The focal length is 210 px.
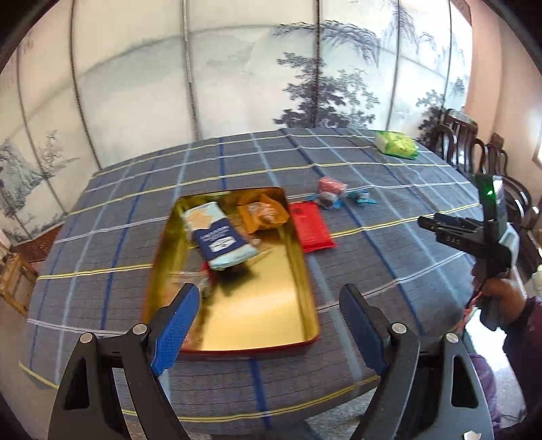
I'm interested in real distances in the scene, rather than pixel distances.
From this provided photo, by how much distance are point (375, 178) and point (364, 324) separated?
0.454 meters

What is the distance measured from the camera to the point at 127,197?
41.7 centimetres

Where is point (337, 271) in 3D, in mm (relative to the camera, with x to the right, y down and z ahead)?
(92, 56, 269)

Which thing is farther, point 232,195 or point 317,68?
point 317,68

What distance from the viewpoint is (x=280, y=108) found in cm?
74.6

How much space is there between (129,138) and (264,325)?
87.7 centimetres

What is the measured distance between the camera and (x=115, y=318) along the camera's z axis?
0.210 metres

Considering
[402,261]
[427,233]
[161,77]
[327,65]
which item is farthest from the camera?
[327,65]

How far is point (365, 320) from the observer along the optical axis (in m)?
0.079

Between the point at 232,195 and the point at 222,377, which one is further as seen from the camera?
the point at 232,195

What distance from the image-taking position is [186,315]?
9.3cm

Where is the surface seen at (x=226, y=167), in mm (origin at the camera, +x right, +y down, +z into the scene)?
(-105, -153, 481)

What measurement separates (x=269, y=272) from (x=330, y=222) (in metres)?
0.139

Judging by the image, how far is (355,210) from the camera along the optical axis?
359 millimetres

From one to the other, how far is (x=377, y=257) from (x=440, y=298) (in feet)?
0.418

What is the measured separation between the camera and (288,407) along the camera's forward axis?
15.2 cm

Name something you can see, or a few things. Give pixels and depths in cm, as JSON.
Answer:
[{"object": "blue-and-white packet", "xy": [220, 237], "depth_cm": 26.0}, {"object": "orange packet", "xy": [263, 213], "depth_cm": 30.4}, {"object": "worktop", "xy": [390, 257], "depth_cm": 28.1}, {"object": "red packet", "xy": [310, 227], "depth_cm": 31.4}, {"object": "gold-lined tin", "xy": [237, 325], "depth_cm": 22.0}]

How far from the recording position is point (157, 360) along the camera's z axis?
6.0 centimetres
